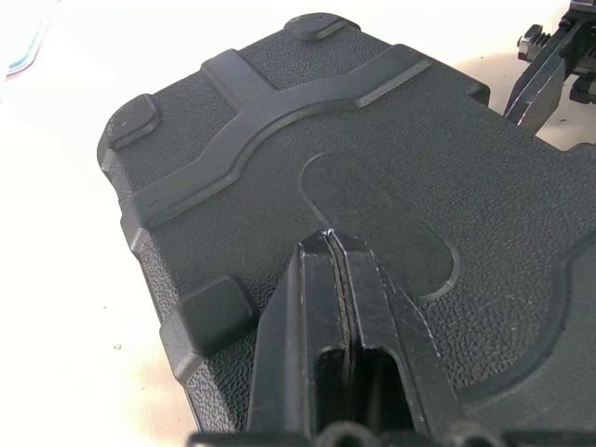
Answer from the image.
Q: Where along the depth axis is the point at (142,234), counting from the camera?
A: 12.3 centimetres.
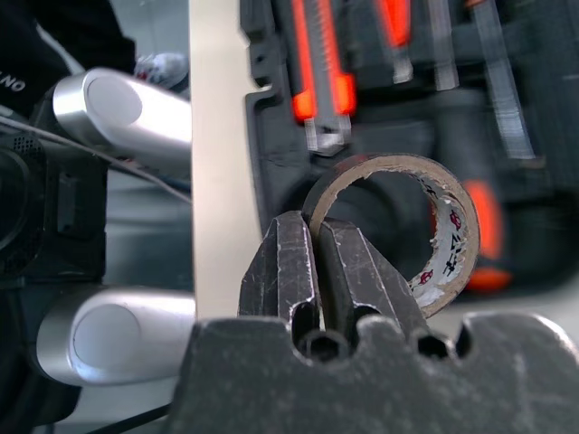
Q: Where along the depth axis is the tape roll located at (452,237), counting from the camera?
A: 10.7 centimetres.
